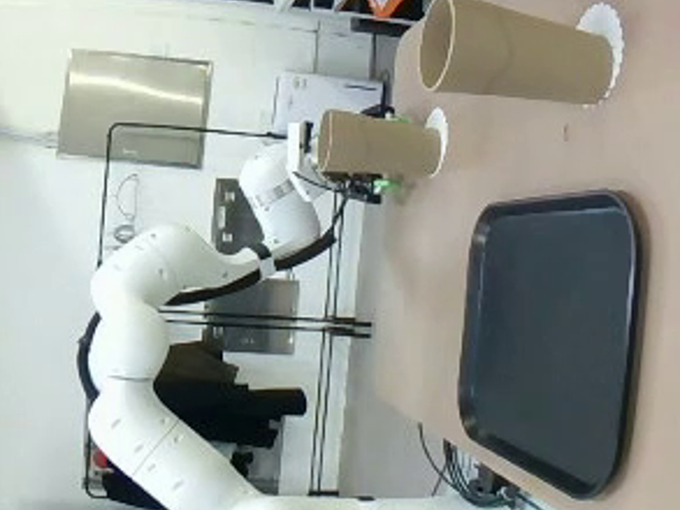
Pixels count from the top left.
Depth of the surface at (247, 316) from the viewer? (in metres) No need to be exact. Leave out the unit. 4.7
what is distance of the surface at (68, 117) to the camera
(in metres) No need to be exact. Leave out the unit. 4.5
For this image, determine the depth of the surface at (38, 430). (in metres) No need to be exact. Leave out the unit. 4.5
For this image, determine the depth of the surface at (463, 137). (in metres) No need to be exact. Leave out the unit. 1.1
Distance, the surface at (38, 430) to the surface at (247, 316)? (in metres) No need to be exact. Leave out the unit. 1.4
